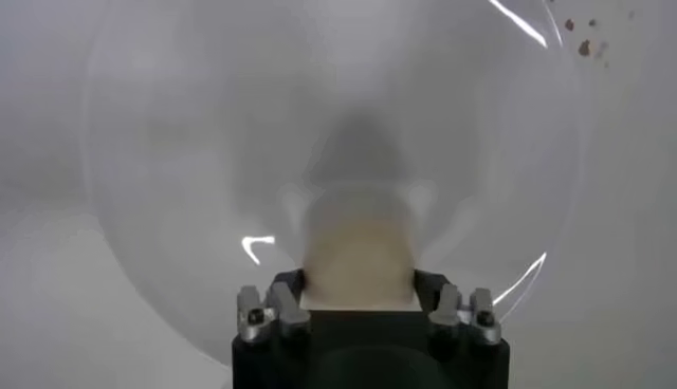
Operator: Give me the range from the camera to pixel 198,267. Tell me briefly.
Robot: Relative to the camera, pixel 198,267 sits at a depth of 23.4 centimetres.
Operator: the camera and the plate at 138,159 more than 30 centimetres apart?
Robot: no
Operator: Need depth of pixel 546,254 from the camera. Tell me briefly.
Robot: Relative to the camera, pixel 546,254 sits at a depth of 25.0 centimetres.
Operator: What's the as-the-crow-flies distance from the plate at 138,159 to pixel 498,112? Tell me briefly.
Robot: Pixel 498,112 lies at a distance from the plate at 138,159 of about 23.6 centimetres.
